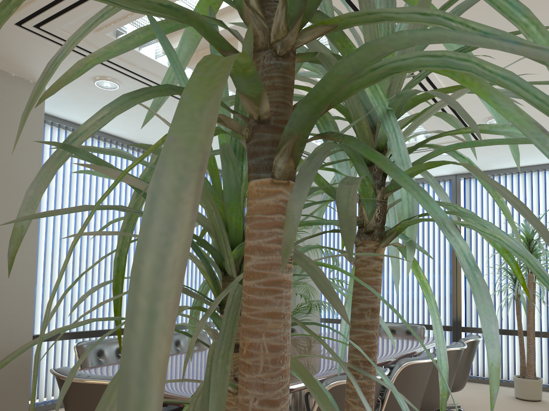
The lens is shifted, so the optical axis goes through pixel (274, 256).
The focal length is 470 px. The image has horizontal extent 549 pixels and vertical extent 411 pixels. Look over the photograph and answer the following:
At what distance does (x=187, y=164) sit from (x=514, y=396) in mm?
6699

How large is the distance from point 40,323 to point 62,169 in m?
1.66

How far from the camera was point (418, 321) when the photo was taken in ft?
24.2

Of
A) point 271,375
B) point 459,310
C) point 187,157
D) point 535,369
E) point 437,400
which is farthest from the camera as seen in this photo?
point 459,310

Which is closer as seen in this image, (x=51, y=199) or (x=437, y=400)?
(x=437, y=400)

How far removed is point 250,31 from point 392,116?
236 millimetres

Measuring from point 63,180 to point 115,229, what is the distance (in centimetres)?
81

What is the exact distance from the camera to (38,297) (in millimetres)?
4859

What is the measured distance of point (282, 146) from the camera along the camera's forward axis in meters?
0.41

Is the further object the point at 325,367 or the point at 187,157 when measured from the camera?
the point at 325,367

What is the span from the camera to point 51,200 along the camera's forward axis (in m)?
5.00

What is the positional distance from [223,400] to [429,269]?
7.39m

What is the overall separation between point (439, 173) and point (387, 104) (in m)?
6.91

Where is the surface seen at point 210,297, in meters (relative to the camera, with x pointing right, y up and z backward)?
(-0.96, -0.63, -7.06)

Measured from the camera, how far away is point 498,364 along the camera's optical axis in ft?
1.75

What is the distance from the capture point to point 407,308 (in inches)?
295

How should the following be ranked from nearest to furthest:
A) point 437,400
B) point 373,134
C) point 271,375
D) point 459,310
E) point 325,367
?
point 271,375
point 373,134
point 325,367
point 437,400
point 459,310

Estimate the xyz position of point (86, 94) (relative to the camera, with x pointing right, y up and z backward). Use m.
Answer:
(-1.74, 1.48, -4.36)

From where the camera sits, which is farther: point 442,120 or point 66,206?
point 66,206

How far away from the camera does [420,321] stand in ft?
24.1

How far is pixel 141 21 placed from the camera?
313 centimetres

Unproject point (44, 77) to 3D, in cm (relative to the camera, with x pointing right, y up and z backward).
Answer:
(-30, 23, -62)

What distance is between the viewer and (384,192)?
610 mm
